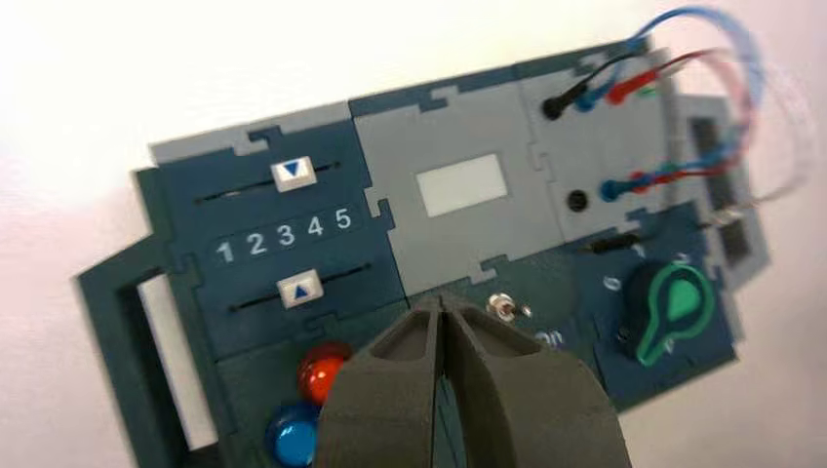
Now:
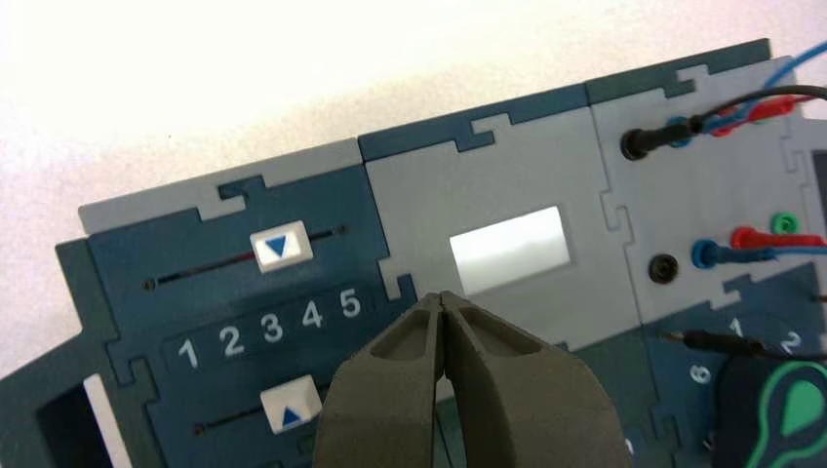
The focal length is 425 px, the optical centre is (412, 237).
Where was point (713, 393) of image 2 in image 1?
[623, 297]
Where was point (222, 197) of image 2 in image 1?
[251, 140]
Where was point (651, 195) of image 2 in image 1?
[566, 146]
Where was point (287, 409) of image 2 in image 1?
[298, 287]
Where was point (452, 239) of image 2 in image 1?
[418, 175]
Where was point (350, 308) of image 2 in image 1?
[343, 222]
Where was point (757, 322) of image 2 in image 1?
[652, 244]
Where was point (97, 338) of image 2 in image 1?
[160, 239]
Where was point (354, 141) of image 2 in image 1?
[345, 103]
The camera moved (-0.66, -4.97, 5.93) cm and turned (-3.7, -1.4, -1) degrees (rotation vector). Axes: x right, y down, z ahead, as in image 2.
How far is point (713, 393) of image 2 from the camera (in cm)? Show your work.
In image 1: (623, 297)
Lens distortion: small
Without the rotation = (623, 297) rotated by (3.7, 1.4, 1) degrees = (634, 274)
Disparity in y = 274 - 393 = -119 px
Pixels from centre = 274 - 237 = 37 px
Depth = (focal length × move down - pixels from centre × move ahead) / disparity = (425 × (-4.97) - 37 × 5.93) / (-119) = (-2112.25 - 219.41) / (-119) = -2331.66 / (-119) = 19.6 cm
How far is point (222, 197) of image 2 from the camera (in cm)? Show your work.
In image 1: (251, 140)
Lens distortion: small
Without the rotation = (251, 140) rotated by (3.7, 1.4, 1) degrees = (262, 109)
Disparity in y = 109 - 197 = -88 px
Pixels from centre = 109 - 237 = -128 px
Depth = (focal length × move down - pixels from centre × move ahead) / disparity = (425 × (-4.97) - (-128) × 5.93) / (-88) = (-2112.25 - (-759.04)) / (-88) = -1353.21 / (-88) = 15.4 cm
